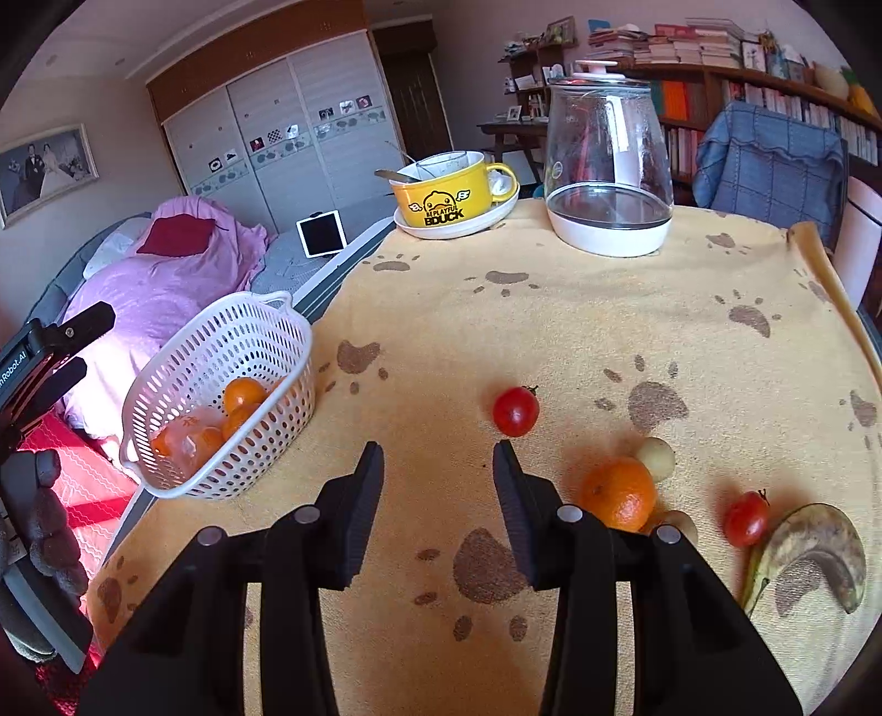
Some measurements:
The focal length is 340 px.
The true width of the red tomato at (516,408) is 27 millimeters.
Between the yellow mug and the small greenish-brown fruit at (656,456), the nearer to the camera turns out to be the small greenish-brown fruit.
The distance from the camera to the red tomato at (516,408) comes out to 185 millimeters.
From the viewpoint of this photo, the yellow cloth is 229 millimeters away.
